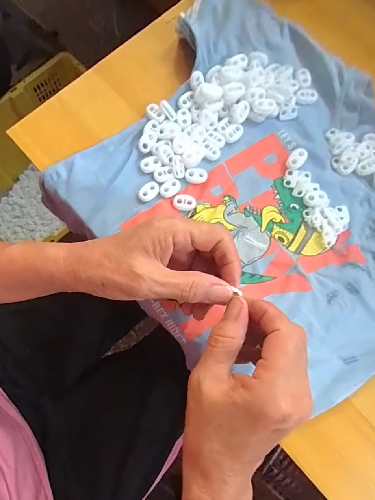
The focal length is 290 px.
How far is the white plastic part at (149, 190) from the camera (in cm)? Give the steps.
Edges: (139, 200), (157, 184)
True span ≈ 2.4 cm
Span in the image = sqrt((157 - 139)^2 + (200 - 184)^2) = 24 px
Depth = focal length * true span / span in the image = 290 * 2.4 / 24 = 29.0 cm
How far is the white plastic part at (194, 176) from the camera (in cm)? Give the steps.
Edges: (184, 175), (207, 175)
True span ≈ 2.4 cm
Span in the image = 207 - 184 = 23 px
Depth = focal length * true span / span in the image = 290 * 2.4 / 23 = 30.3 cm
